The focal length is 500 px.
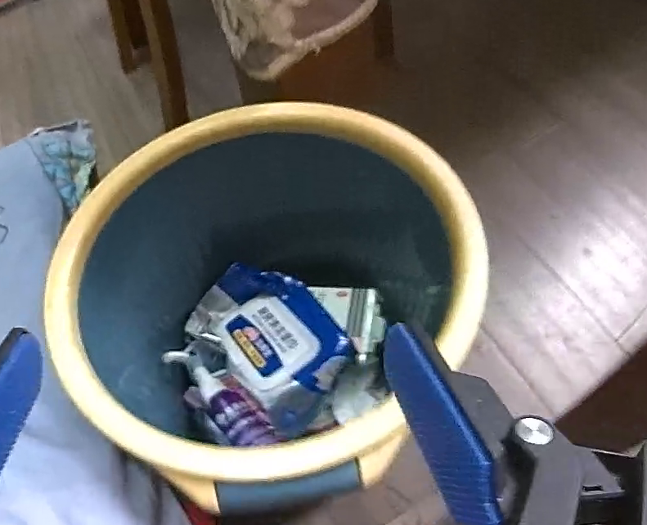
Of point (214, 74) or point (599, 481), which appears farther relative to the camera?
point (214, 74)

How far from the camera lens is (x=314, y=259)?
0.46 m

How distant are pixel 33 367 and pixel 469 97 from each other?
77.0cm

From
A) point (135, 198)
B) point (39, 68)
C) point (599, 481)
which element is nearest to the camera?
point (599, 481)

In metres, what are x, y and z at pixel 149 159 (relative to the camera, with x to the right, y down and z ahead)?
(-0.122, -0.072, 0.334)

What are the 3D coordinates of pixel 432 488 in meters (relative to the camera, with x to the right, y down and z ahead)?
(0.111, 0.214, 0.438)

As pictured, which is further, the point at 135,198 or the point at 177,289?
the point at 177,289

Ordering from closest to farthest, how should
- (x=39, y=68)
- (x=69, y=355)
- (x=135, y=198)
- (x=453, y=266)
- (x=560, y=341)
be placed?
(x=69, y=355) < (x=453, y=266) < (x=135, y=198) < (x=560, y=341) < (x=39, y=68)

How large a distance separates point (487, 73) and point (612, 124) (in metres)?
0.23

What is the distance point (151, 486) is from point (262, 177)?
0.24 metres

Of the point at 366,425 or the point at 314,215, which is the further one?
the point at 314,215

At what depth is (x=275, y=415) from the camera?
37.9 centimetres

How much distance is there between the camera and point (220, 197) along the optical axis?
1.261 feet

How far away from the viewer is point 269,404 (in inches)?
14.90

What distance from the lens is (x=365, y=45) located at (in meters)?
0.37

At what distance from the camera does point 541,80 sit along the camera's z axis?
0.77m

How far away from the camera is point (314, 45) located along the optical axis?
0.32 metres

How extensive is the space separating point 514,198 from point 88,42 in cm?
95.2

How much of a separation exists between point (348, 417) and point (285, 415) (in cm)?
5.4

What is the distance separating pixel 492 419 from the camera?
0.09 metres

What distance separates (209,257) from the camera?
42.1 centimetres

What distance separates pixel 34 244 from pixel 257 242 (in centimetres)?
18.6

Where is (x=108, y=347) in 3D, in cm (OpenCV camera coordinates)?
(-13.7, 5.9, 30.3)
